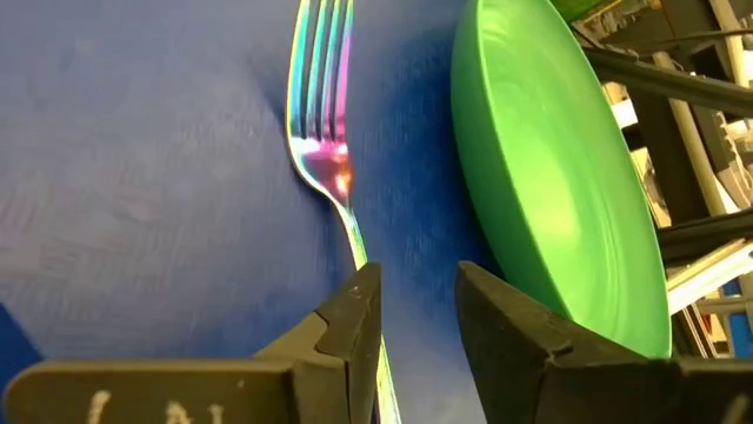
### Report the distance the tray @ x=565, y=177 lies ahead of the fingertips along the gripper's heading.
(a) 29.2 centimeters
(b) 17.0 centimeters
(b)

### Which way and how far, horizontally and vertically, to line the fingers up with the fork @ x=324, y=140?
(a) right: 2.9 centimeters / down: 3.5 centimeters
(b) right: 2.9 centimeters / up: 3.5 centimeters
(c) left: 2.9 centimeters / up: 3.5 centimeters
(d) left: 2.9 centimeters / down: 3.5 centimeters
(c)

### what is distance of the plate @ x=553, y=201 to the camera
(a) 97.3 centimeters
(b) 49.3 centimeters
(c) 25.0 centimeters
(c)

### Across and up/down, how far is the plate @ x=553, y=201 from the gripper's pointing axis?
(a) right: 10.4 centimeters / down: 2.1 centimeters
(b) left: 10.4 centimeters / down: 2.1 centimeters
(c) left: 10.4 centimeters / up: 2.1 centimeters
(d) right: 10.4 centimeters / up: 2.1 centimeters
(a)

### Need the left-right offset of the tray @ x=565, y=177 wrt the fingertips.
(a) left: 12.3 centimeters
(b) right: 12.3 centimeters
(b)

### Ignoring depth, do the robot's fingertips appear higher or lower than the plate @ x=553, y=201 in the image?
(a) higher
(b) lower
(b)

